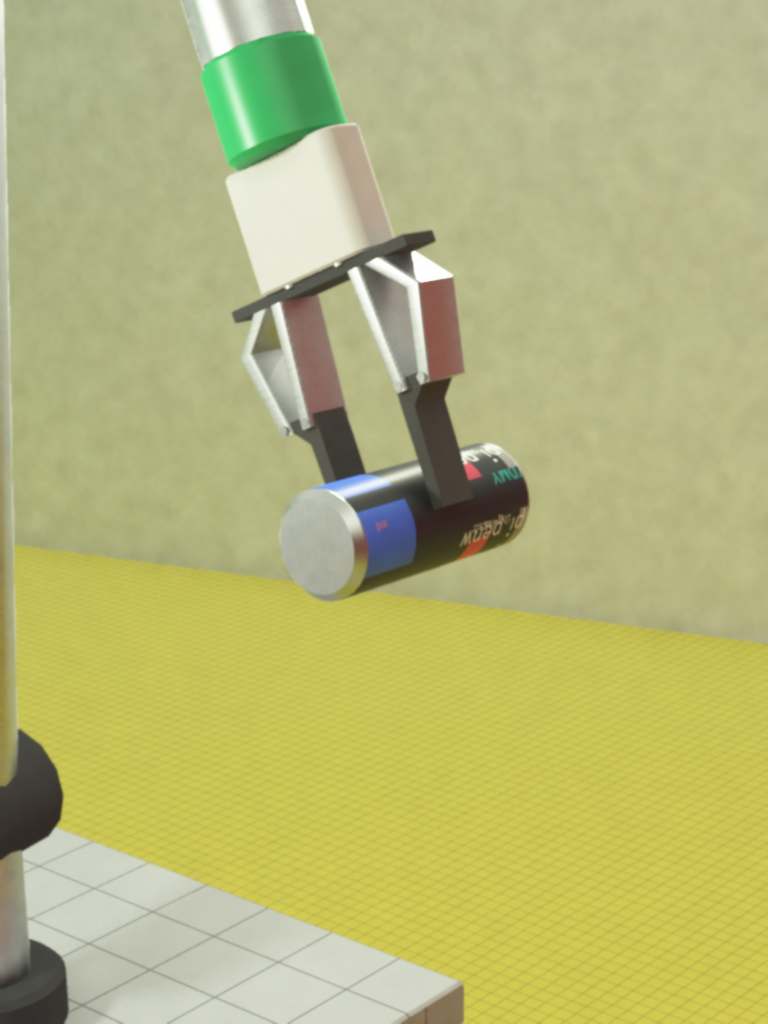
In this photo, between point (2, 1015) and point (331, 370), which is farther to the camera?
point (2, 1015)

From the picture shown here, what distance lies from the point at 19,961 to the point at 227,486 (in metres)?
3.697

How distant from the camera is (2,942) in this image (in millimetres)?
1254

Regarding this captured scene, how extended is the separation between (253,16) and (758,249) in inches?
131.58

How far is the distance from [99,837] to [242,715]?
57.9cm

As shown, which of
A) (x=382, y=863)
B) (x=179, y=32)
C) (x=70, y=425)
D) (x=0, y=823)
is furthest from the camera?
(x=70, y=425)

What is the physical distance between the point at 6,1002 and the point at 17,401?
399.1 centimetres

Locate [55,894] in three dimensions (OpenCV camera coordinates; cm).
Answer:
(-22.1, 25.7, 145.7)

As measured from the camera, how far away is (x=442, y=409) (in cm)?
102.7

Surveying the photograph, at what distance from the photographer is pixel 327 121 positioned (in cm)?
102.6

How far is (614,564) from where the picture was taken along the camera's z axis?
4.570 m

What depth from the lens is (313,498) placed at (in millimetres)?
989

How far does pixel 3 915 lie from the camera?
1.251 m

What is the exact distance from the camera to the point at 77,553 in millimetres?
5181

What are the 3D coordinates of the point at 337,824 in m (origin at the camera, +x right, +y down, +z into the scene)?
(-0.078, 0.526, 3.655)

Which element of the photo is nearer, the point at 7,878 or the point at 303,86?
the point at 303,86

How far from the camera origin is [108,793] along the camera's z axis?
12.474 feet
